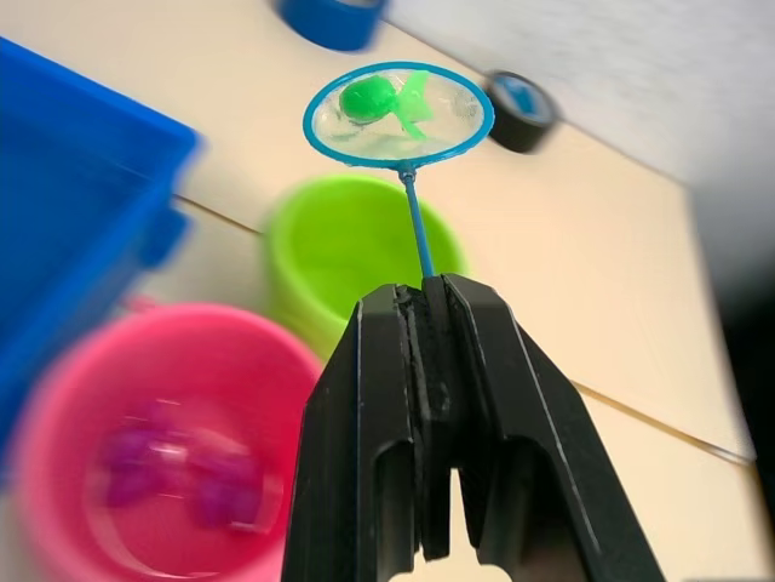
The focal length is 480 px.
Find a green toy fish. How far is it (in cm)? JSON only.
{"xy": [367, 100], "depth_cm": 19.8}
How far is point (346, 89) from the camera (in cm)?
20.5
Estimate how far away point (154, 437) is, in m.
0.214
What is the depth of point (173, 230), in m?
0.287
